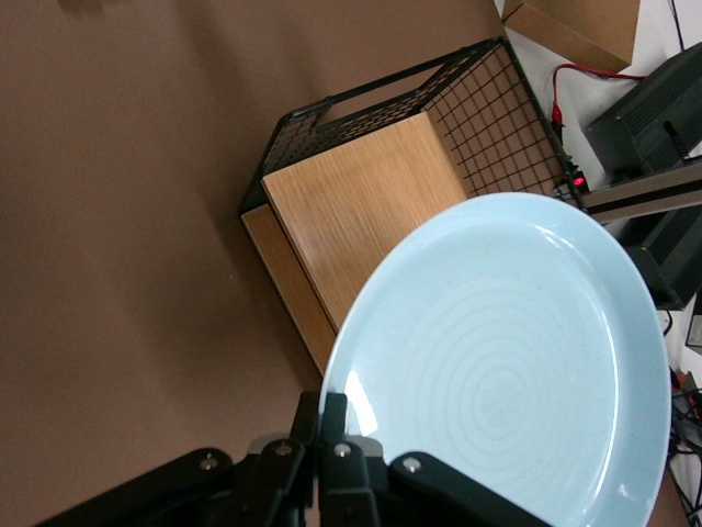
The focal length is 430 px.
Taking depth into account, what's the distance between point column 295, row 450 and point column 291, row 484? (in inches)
0.5 inches
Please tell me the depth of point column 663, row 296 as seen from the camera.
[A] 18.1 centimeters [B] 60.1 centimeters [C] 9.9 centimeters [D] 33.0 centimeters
[B] 60.1 centimeters
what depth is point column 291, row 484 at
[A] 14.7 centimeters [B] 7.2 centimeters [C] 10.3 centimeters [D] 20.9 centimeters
[C] 10.3 centimeters
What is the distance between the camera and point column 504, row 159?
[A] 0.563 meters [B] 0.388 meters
[A] 0.563 meters
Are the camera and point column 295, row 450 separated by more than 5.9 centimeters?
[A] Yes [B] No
[A] Yes
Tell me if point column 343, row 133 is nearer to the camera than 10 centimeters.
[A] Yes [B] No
[B] No
